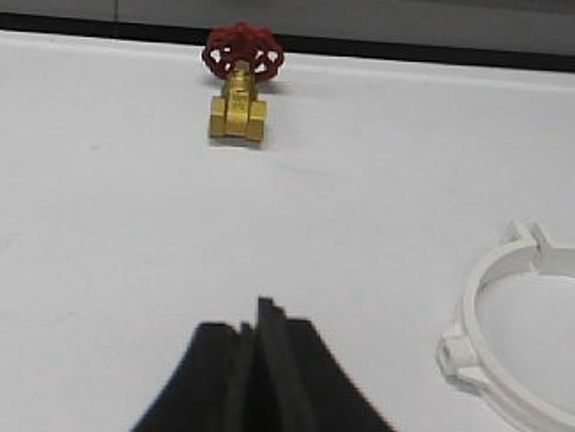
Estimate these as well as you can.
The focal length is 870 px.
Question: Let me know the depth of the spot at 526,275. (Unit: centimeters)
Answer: Around 48.1 cm.

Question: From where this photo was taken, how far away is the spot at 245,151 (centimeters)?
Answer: Around 52.4 cm.

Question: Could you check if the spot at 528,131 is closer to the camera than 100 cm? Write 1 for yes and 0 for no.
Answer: 1

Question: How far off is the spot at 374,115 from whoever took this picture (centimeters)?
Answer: Around 56.5 cm.

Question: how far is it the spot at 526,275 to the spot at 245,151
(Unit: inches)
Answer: Around 6.9 in.

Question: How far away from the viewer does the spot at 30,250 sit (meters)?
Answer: Around 0.446 m.

